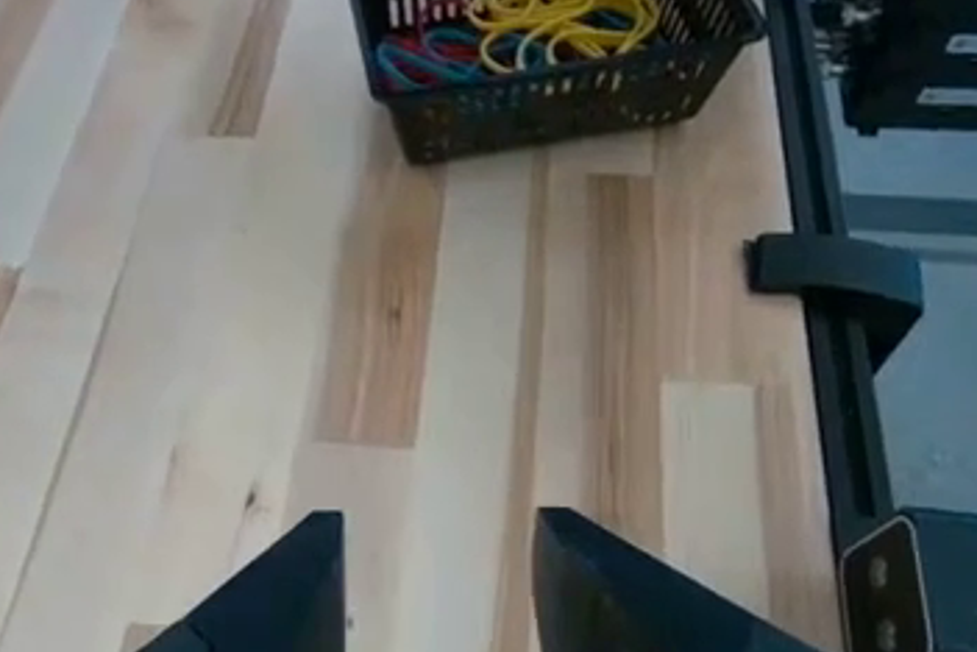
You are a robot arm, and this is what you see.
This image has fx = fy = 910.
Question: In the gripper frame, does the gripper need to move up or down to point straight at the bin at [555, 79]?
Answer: Up.

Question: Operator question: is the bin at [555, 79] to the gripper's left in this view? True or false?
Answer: False.

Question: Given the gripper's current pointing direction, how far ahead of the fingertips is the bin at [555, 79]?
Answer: 28.4 cm.

